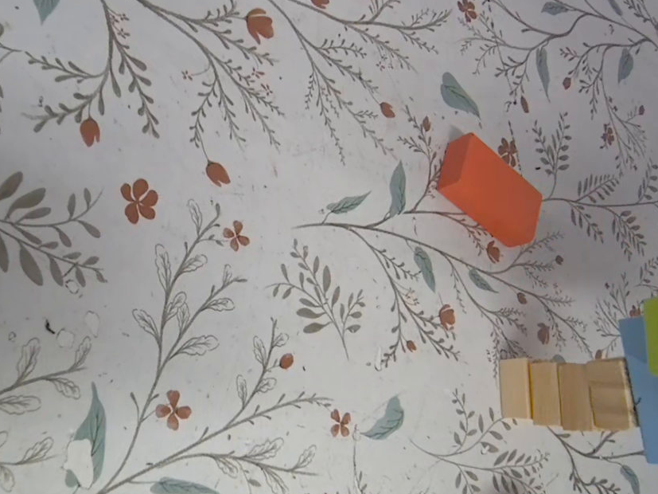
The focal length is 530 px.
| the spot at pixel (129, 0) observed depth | 8.9 in |
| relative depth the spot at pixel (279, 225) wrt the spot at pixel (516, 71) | -5.5 in |
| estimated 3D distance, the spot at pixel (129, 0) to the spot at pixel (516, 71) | 9.9 in |
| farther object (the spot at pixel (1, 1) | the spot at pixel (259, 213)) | the spot at pixel (259, 213) |
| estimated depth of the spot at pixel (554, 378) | 11.9 in |
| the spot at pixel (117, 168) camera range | 8.1 in |
